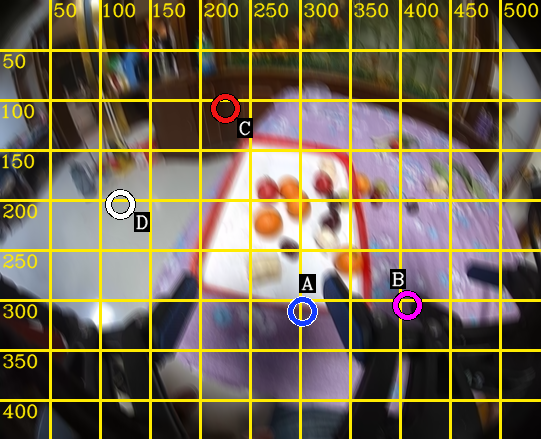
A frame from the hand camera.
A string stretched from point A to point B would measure 15 cm.
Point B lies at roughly 21 cm from the camera.
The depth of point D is 142 cm.
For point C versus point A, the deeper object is point C.
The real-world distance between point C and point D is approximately 113 cm.
